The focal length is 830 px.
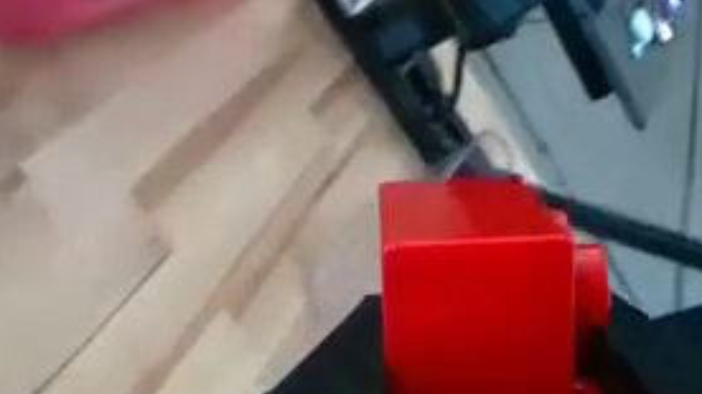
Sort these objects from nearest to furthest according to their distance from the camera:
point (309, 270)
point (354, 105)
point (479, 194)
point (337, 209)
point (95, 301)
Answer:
point (479, 194), point (95, 301), point (309, 270), point (337, 209), point (354, 105)

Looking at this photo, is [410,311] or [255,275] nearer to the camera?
[410,311]

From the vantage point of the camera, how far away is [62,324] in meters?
0.407

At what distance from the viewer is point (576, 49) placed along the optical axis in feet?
3.454

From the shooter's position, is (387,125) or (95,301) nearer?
(95,301)

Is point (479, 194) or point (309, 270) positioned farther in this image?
point (309, 270)

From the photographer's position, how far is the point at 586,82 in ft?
3.502

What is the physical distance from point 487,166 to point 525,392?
0.641m

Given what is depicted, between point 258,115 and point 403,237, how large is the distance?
495 mm

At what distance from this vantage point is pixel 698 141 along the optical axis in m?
4.591

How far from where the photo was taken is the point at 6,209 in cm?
40.6

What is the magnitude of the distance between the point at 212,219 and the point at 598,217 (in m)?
0.345

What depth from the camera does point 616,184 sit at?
3439 millimetres

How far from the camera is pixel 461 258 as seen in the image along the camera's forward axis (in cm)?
8.3

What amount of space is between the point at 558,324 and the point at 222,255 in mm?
430

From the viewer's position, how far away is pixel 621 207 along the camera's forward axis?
3.410m

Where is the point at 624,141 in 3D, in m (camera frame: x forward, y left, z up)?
(3.712, -1.263, 0.258)

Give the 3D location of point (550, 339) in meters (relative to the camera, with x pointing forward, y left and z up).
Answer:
(0.084, -0.021, -0.015)

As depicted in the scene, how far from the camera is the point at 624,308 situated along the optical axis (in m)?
0.095

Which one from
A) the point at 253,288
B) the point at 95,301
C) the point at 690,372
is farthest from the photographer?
the point at 253,288

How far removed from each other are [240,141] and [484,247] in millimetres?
476

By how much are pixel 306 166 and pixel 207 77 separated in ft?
0.315

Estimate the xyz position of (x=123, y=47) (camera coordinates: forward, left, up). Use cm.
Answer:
(49.8, 13.4, 8.9)
